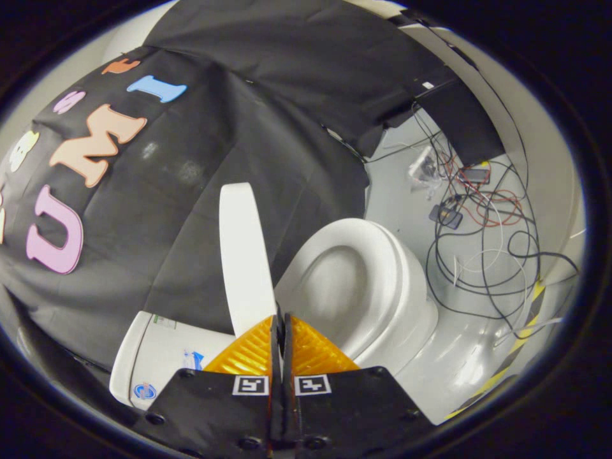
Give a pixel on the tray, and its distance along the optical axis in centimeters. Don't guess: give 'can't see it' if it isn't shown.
can't see it
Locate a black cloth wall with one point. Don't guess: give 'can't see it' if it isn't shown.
(229, 127)
